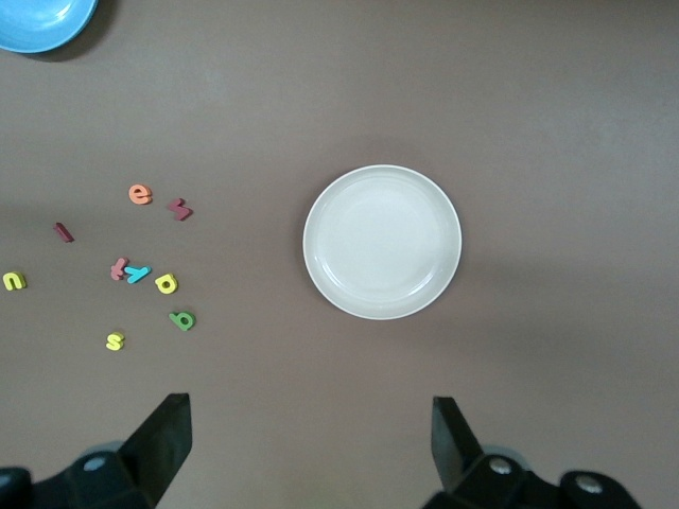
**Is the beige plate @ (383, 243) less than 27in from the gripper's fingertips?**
yes

